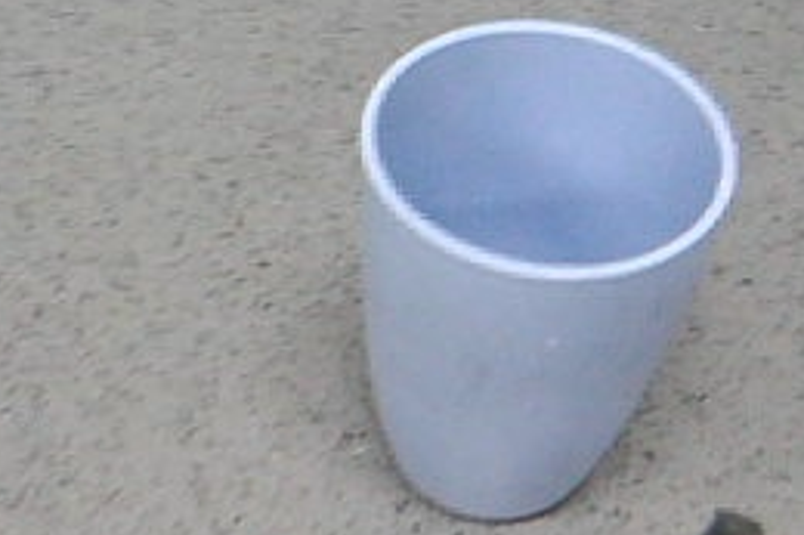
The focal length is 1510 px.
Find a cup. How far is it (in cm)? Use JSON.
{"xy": [548, 165], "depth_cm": 36.6}
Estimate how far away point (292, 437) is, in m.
0.398
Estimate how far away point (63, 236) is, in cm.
44.3
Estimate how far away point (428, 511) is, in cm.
38.5
